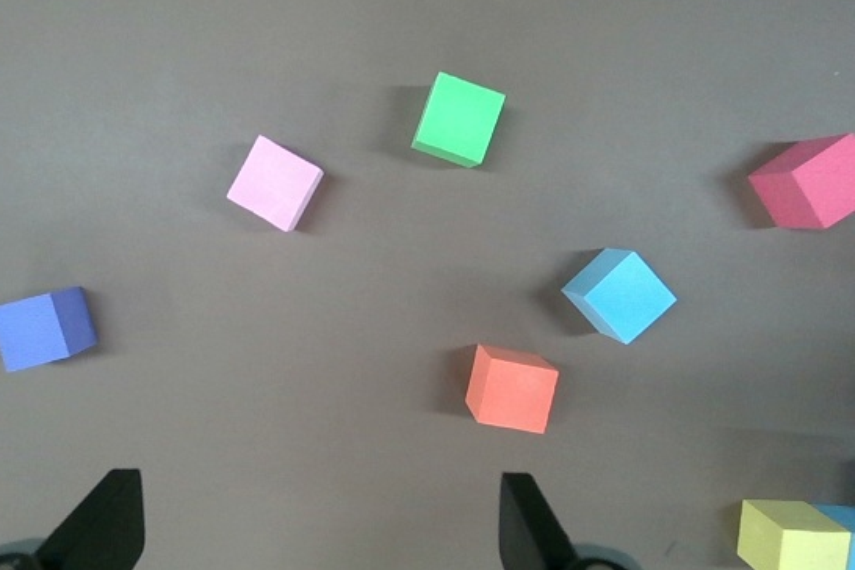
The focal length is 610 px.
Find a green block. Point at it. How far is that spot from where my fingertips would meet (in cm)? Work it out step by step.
Where the fingertips would meet: at (320, 507), depth ≈ 16.4 cm
Green block: at (464, 110), depth ≈ 51.7 cm
Forward = object depth - fingertip depth = 51.7 - 16.4 = 35.3 cm
Right of the fingertips ≈ 10.0 cm
Down from the fingertips ≈ -20.5 cm
Distance = √(forward² + right² + down²) = √(35.3² + 10.0² + (-20.5)²) = 42.0 cm
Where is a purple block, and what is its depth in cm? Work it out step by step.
Pixel: (276, 183)
Edge pixels: (243, 166), (307, 203)
Size in the image = √((307 - 243)² + (203 - 166)²) = 74 px
Real size ≈ 6.3 cm
Distance = focal length · real size / size in the image = 610 · 6.3 / 74 = 51.9 cm
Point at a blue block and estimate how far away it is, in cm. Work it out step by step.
Pixel: (620, 295)
Edge pixels: (591, 263), (648, 325)
Size in the image = √((648 - 591)² + (325 - 263)²) = 84 px
Real size ≈ 7.5 cm
Distance = focal length · real size / size in the image = 610 · 7.5 / 84 = 54.5 cm
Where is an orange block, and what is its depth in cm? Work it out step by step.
Pixel: (512, 384)
Edge pixels: (471, 381), (552, 397)
Size in the image = √((552 - 471)² + (397 - 381)²) = 83 px
Real size ≈ 7.4 cm
Distance = focal length · real size / size in the image = 610 · 7.4 / 83 = 54.4 cm
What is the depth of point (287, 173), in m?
0.524
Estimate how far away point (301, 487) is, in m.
0.617
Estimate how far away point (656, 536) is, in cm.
62.1
